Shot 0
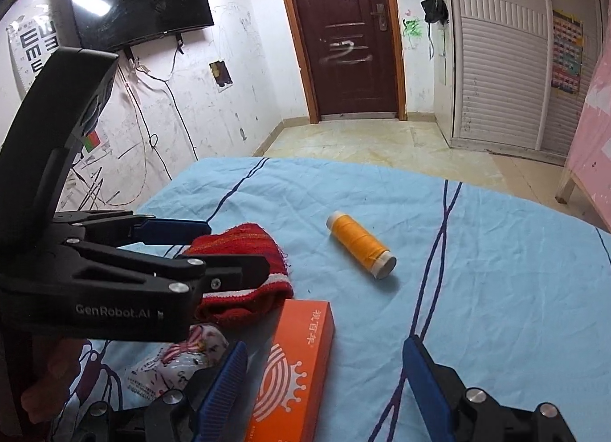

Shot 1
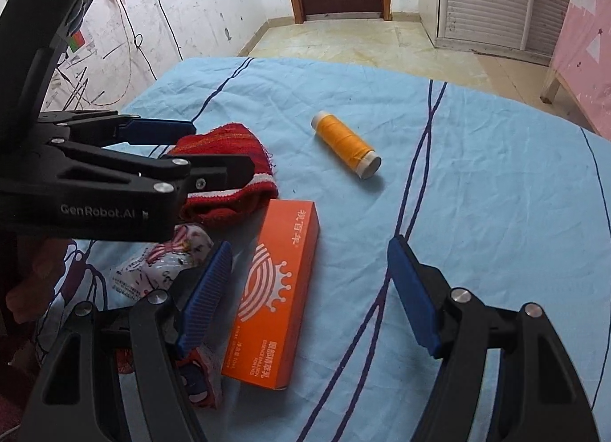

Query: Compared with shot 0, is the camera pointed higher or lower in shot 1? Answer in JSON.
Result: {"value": "lower"}
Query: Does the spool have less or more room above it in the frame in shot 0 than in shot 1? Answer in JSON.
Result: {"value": "more"}
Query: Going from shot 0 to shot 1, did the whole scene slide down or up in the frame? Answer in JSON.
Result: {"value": "up"}
